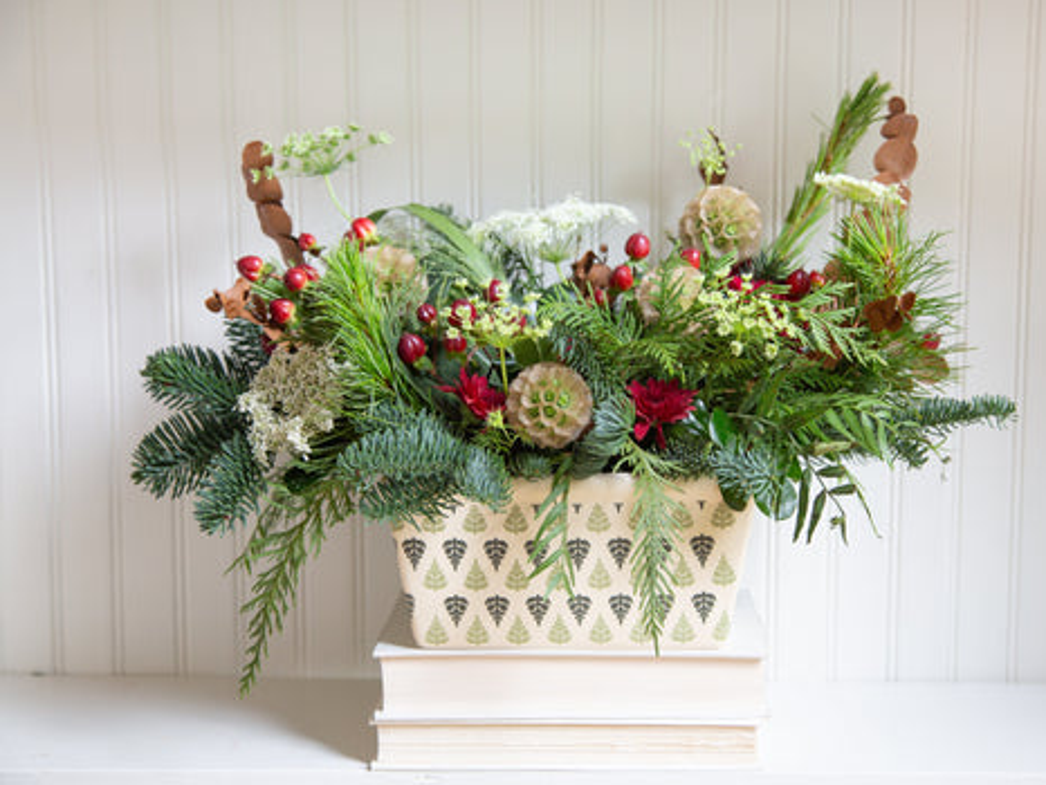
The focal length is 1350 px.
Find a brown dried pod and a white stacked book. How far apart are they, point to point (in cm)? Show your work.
Brown dried pod: pixel (268, 200), depth ≈ 89.6 cm
White stacked book: pixel (569, 703), depth ≈ 85.6 cm
Difference in the image plane ≈ 38.2 cm
Depth difference = 89.6 − 85.6 = 4.0 cm
Straight-line distance = √(difference in the image plane² + depth difference²) = √(38.2² + 4.0²) = 38.4 cm
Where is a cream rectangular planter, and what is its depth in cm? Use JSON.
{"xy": [602, 604], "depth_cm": 84.5}
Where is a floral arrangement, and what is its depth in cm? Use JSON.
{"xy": [564, 359], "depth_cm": 81.4}
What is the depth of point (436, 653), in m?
0.85
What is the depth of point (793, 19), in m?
0.99
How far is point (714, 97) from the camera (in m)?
1.00
